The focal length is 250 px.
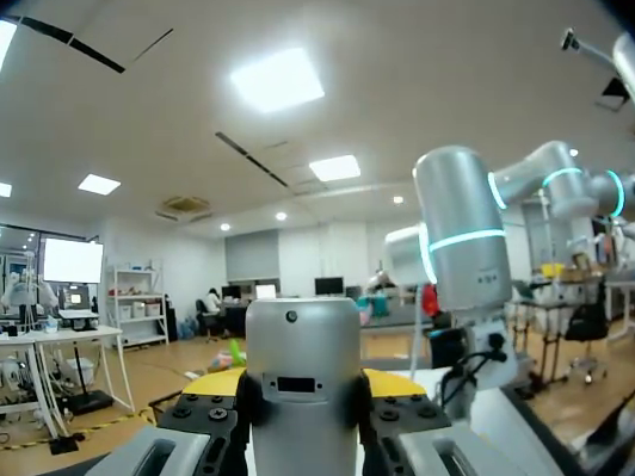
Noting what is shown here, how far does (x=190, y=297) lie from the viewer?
4.97m

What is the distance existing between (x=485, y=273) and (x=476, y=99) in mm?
2636

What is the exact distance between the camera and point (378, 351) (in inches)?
122.50

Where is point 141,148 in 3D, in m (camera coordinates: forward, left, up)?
(2.254, 1.983, 1.086)

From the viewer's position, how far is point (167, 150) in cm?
245.5

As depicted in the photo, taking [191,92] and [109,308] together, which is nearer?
[191,92]

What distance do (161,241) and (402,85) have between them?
5118 mm

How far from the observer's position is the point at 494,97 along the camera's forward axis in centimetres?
177.7

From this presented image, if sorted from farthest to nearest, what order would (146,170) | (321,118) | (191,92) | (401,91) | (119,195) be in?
1. (119,195)
2. (146,170)
3. (321,118)
4. (401,91)
5. (191,92)

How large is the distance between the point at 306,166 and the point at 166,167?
1.88m

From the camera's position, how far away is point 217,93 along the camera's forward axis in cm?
181.7

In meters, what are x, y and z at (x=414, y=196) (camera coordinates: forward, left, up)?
(4.450, -1.810, 0.805)

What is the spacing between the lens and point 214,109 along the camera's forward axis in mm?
2001

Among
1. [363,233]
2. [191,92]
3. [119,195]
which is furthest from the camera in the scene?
[363,233]

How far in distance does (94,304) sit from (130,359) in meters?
2.42

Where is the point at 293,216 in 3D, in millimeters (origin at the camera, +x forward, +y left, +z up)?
(5112, 493, 438)

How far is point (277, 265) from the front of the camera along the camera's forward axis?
5438 mm

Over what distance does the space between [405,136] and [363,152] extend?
0.59 metres

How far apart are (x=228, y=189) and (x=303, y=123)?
1859 millimetres

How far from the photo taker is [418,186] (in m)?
0.29

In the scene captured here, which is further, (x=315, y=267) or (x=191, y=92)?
(x=315, y=267)

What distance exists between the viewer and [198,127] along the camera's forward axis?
2.20 m

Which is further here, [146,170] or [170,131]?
[146,170]
